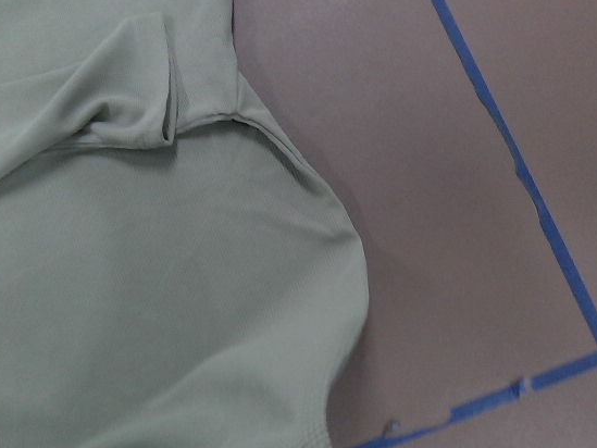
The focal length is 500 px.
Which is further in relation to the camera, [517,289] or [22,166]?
[22,166]

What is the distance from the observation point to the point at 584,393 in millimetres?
357

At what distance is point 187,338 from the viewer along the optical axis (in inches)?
15.18

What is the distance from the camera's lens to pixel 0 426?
1.280 ft

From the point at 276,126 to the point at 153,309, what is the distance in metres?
0.174

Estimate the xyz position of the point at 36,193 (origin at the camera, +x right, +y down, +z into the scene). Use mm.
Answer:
(-218, -26, 412)

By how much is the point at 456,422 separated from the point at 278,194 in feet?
0.689

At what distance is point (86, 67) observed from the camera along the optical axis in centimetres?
42.0

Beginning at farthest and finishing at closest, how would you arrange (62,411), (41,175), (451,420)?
(41,175) > (62,411) > (451,420)

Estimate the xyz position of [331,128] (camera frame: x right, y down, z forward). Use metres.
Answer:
(0.026, -0.075, 0.398)

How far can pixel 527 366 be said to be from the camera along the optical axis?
36.3cm

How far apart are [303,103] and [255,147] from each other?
0.172 ft

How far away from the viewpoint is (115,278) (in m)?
0.397

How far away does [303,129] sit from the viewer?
1.308 ft

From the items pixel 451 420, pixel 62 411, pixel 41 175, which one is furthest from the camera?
pixel 41 175

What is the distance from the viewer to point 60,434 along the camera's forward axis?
15.17 inches

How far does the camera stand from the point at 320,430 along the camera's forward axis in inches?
7.62

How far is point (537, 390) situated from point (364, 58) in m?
0.280

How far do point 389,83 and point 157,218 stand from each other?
214 mm

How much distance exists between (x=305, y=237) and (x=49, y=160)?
0.224 m

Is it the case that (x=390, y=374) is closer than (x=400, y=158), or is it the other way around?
(x=390, y=374)

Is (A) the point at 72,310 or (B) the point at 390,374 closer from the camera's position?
(B) the point at 390,374

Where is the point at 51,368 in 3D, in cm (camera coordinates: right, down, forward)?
(-19.5, 11.4, 39.3)
